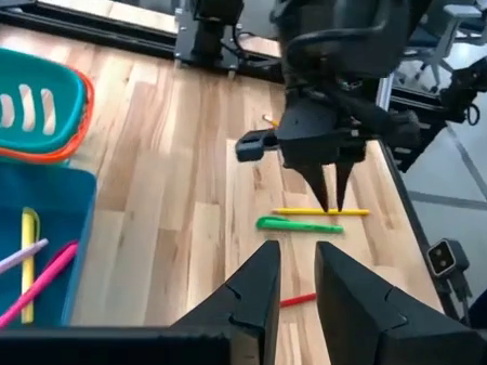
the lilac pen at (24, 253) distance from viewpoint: 36.5 centimetres
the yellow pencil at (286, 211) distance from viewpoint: 53.5 centimetres
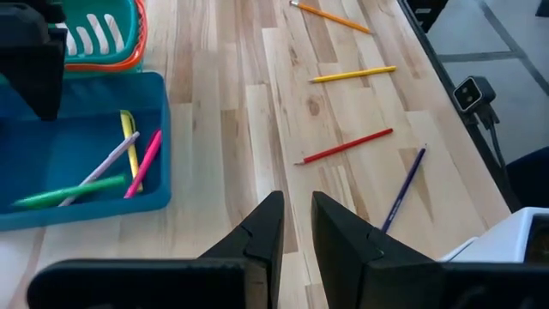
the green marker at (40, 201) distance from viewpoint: 35.2 centimetres
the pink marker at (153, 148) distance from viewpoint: 39.7 centimetres
